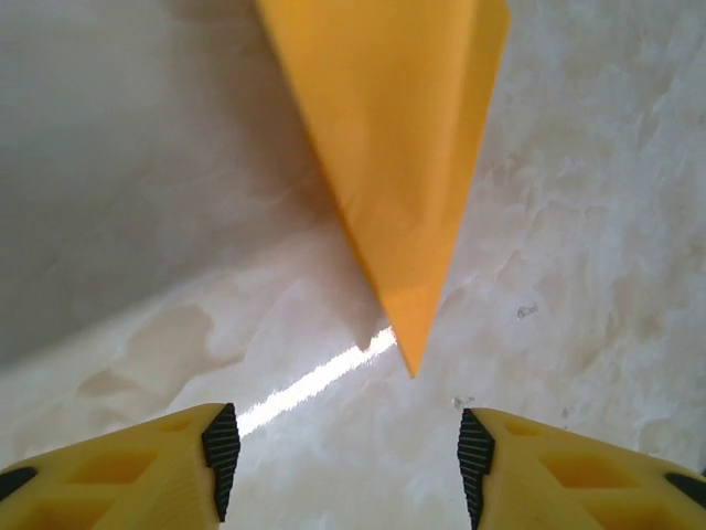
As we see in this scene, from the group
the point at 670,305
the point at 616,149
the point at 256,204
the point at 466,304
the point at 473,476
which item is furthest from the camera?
the point at 670,305

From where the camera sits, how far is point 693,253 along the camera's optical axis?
285 mm

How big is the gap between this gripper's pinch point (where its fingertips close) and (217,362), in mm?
62

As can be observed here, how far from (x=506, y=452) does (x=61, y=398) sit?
11.6 cm

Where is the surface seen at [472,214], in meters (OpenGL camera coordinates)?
(0.054, 0.023, -0.186)

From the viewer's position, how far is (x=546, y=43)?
0.197 metres

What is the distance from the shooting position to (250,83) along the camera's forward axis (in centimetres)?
13.5

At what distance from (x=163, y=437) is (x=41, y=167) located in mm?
82

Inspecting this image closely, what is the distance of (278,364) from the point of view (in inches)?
5.89

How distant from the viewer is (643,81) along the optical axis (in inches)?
9.31

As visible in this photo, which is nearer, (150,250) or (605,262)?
(150,250)

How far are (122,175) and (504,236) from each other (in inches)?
6.10

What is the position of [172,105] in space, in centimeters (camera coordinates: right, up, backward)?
(-5.0, 4.7, -12.5)

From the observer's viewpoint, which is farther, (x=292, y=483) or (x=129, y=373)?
(x=292, y=483)

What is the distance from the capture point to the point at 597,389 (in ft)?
0.810

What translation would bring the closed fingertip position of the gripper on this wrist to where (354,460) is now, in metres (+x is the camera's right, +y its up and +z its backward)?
(0.003, -0.041, -0.076)

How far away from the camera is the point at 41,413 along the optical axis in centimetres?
11.7

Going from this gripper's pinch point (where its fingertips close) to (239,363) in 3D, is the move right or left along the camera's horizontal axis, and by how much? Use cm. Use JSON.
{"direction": "left", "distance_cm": 3.6}

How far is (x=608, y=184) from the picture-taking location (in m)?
0.231

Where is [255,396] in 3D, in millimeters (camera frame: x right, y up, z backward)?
(-31, -43, -147)

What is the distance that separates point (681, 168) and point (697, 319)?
0.109 metres

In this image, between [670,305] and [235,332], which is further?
[670,305]

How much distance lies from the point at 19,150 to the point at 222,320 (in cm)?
7.0

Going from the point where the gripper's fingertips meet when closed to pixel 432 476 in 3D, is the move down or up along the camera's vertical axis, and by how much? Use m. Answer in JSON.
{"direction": "down", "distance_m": 0.058}

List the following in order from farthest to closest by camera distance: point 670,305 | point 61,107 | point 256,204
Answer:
point 670,305, point 256,204, point 61,107

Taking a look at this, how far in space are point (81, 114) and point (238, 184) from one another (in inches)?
1.79

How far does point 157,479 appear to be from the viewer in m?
0.062
